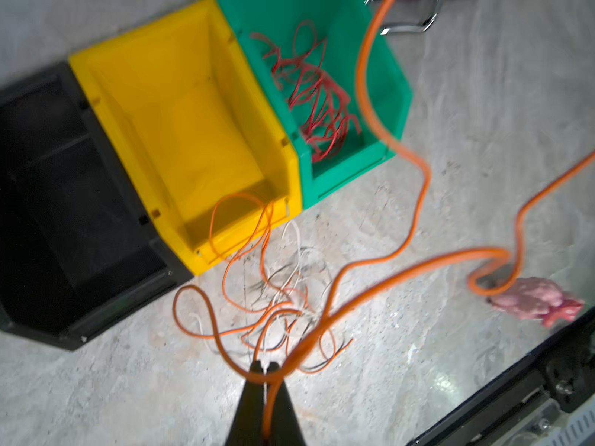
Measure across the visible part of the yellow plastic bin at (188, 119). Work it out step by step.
Real size: about 11.9 cm
Edges: (126, 170), (265, 96)
Size in the image = sqrt((265 - 126)^2 + (170 - 96)^2) = 157 px
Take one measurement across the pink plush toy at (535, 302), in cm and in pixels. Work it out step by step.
Real size: about 4.5 cm
Edges: (530, 319), (543, 278)
Size in the image = sqrt((543 - 530)^2 + (319 - 278)^2) = 43 px
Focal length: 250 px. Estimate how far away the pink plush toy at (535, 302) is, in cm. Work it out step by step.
Distance from the camera = focal length * real size / size in the image = 250 * 4.5 / 43 = 26.2 cm
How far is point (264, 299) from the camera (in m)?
0.274
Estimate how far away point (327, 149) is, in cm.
28.2
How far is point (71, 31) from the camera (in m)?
0.257
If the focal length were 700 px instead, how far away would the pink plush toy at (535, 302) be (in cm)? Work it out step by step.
Distance from the camera = focal length * real size / size in the image = 700 * 4.5 / 43 = 73.3 cm
